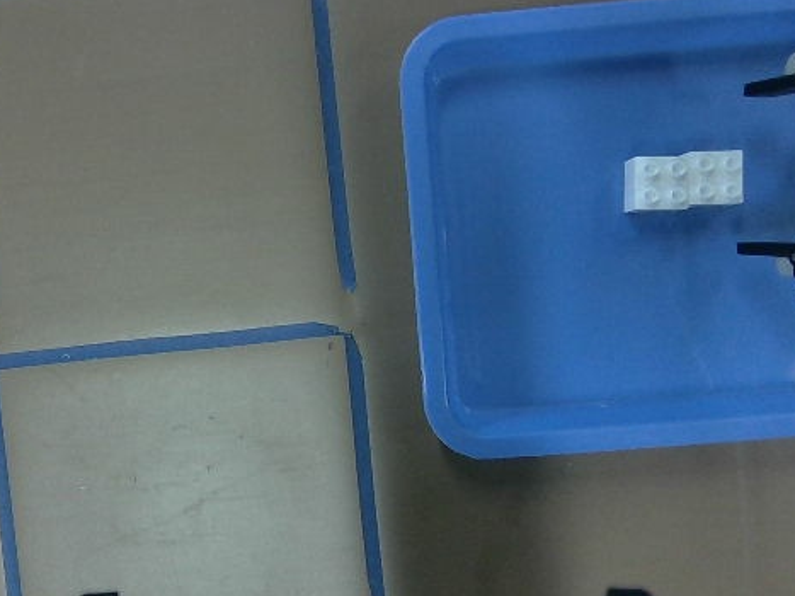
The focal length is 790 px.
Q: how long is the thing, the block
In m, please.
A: 0.068
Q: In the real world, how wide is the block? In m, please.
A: 0.031
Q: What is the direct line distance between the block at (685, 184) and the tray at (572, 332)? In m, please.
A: 0.110
